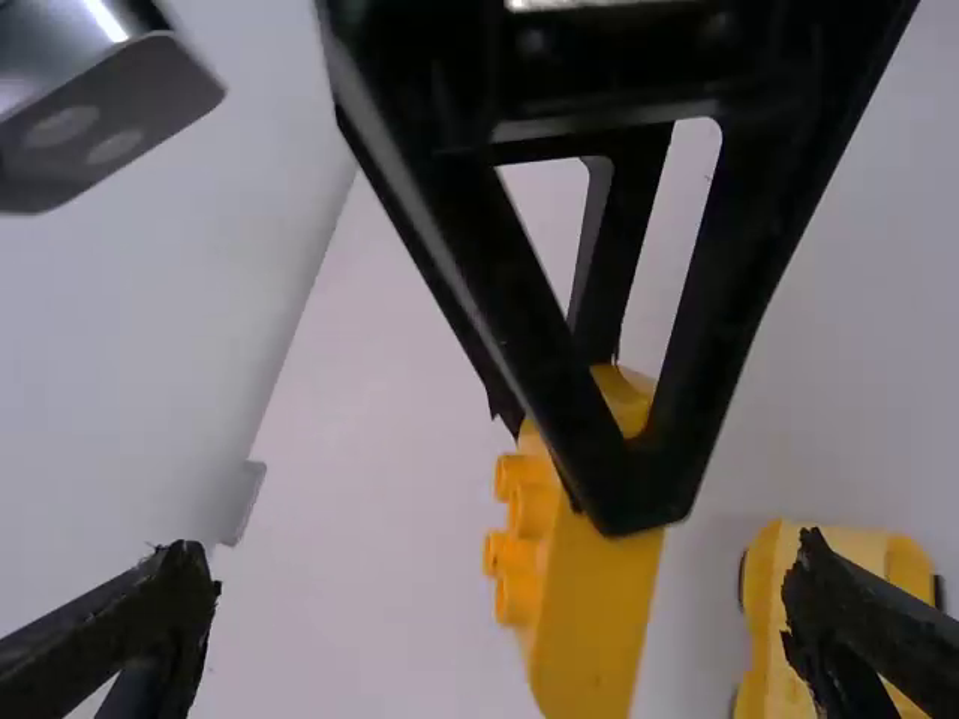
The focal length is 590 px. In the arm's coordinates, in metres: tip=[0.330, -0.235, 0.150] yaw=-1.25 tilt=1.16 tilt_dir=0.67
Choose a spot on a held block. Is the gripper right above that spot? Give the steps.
Held block: pixel (600, 614)
Where the gripper would land: (525, 586)
Error right in the picture ≈ 0.011 m
Error up in the picture ≈ -0.006 m
Picture right, in the arm's axes = (cos(yaw), sin(yaw)) = (cos(-1.25), sin(-1.25)) = (0.315, -0.949)
Picture up, in the arm's axes = (-sin(yaw), cos(yaw)) = (0.949, 0.315)
Move = error right * picture right + error up * picture up = 0.011 * (0.315, -0.949) + (-0.006) * (0.949, 0.315) = (-0.002, -0.012) m
Goal = tip + move = (0.330, -0.235) + (-0.002, -0.012) = (0.328, -0.247) m
Distance to move = sqrt((-0.002)^2 + (-0.012)^2) = 0.012 m
Lined up (within 0.02 m)? 0.012 < 0.02, so yes
